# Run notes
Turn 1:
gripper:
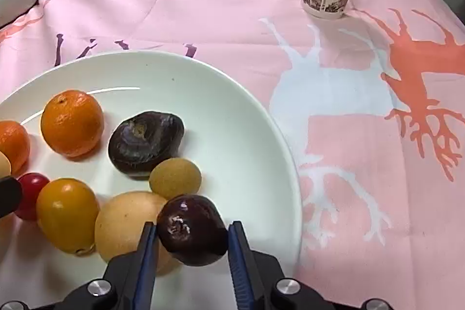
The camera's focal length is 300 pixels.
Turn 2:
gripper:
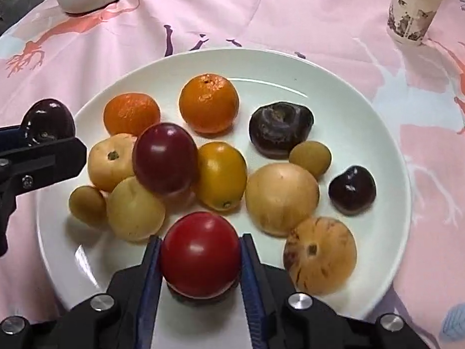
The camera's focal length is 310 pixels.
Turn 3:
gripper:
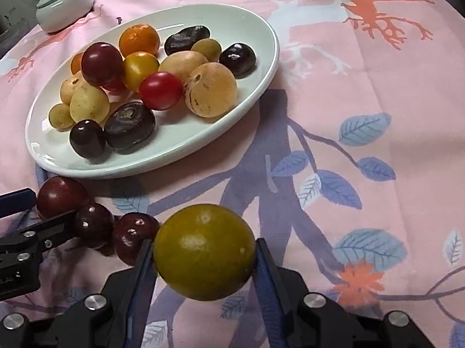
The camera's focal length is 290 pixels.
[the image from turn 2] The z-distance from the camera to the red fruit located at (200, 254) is 105 mm.
